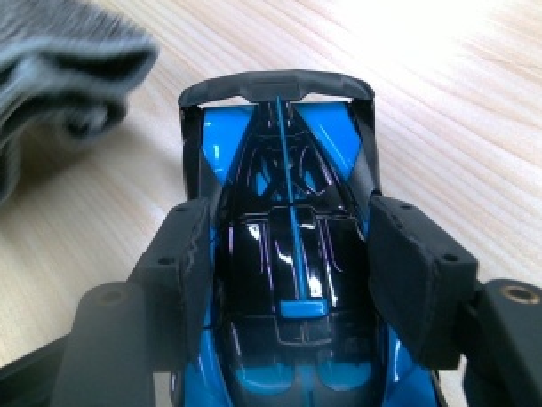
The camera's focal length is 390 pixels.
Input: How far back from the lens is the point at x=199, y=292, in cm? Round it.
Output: ~8 centimeters.
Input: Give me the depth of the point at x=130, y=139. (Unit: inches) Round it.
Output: ~7 inches.
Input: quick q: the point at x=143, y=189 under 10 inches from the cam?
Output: Yep.
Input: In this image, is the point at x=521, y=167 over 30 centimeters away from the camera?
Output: Nope.
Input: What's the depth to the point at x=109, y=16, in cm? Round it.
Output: ~13 centimeters.
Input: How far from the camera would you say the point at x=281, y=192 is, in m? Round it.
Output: ~0.10 meters.
